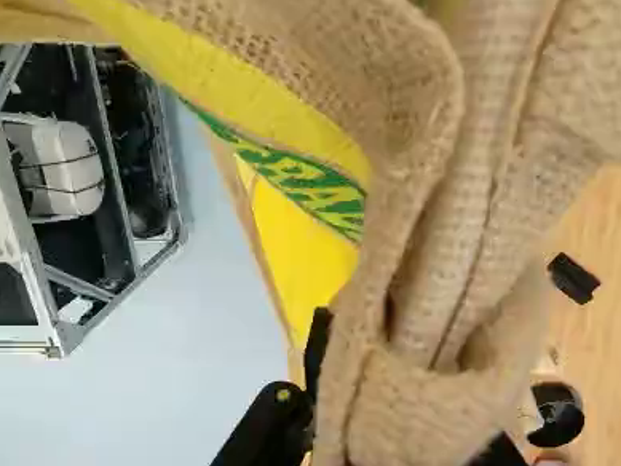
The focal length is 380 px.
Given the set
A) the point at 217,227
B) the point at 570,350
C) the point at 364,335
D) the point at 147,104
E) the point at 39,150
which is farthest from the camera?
the point at 217,227

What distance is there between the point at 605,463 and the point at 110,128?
1.101 meters

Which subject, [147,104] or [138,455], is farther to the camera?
[138,455]

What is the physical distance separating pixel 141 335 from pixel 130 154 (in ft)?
2.030

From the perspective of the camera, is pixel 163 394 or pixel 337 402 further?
pixel 163 394

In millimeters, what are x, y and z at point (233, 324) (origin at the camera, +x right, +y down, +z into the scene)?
(-232, 288, 1255)

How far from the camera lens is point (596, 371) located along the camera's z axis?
0.418 m

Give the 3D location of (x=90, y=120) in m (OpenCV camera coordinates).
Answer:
(-0.395, -0.206, 0.760)

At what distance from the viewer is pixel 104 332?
1311 millimetres

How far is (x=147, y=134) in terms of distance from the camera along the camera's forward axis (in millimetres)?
993

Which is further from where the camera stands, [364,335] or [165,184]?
[165,184]

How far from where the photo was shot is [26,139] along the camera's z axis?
0.672 metres

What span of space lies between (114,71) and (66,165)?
34.8 cm

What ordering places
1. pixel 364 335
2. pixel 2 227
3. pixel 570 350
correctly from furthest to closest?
pixel 2 227, pixel 570 350, pixel 364 335

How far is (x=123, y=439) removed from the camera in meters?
1.479

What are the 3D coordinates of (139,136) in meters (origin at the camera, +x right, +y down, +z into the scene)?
(-0.399, -0.231, 0.978)

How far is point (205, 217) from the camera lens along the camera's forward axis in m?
1.135

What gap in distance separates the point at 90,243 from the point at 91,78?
0.312 m

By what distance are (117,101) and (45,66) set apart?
0.805 feet

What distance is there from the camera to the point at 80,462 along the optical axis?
1.541m

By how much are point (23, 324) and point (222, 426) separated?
0.914 m

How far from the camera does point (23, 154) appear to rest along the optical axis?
678mm

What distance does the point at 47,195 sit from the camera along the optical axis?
2.289 ft
